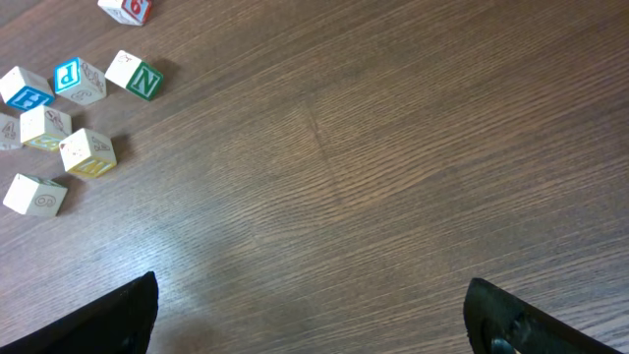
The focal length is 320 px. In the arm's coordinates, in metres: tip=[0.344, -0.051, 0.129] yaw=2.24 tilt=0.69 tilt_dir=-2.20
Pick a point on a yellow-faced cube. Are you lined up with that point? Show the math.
Yellow-faced cube: at (88, 156)
Spot straight below the gripper: (354, 268)
Offset right in the picture ≈ -0.226 m
Offset up in the picture ≈ 0.090 m
Picture right, in the arm's axes = (cos(yaw), sin(yaw)) = (cos(2.24), sin(2.24)) = (-0.620, 0.784)
Picture up, in the arm's axes = (-sin(yaw), cos(yaw)) = (-0.784, -0.620)
Move = offset right × picture right + offset up × picture up = -0.226 × (-0.620, 0.784) + 0.090 × (-0.784, -0.620) = (0.070, -0.233) m
Goal = tip + move = (0.344, -0.051) + (0.070, -0.233) = (0.414, -0.284) m
Distance to move = √(0.070² + (-0.233)²) = 0.243 m
Lined up (within 0.02 m)? 0.243 ≥ 0.02, so no
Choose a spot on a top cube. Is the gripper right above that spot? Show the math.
Top cube: at (25, 88)
Spot straight below the gripper: (354, 268)
Offset right in the picture ≈ -0.324 m
Offset up in the picture ≈ 0.169 m
Picture right, in the arm's axes = (cos(yaw), sin(yaw)) = (cos(2.24), sin(2.24)) = (-0.620, 0.784)
Picture up, in the arm's axes = (-sin(yaw), cos(yaw)) = (-0.784, -0.620)
Move = offset right × picture right + offset up × picture up = -0.324 × (-0.620, 0.784) + 0.169 × (-0.784, -0.620) = (0.068, -0.359) m
Goal = tip + move = (0.344, -0.051) + (0.068, -0.359) = (0.412, -0.410) m
Distance to move = √(0.068² + (-0.359)²) = 0.365 m
Lined up (within 0.02 m)? 0.365 ≥ 0.02, so no
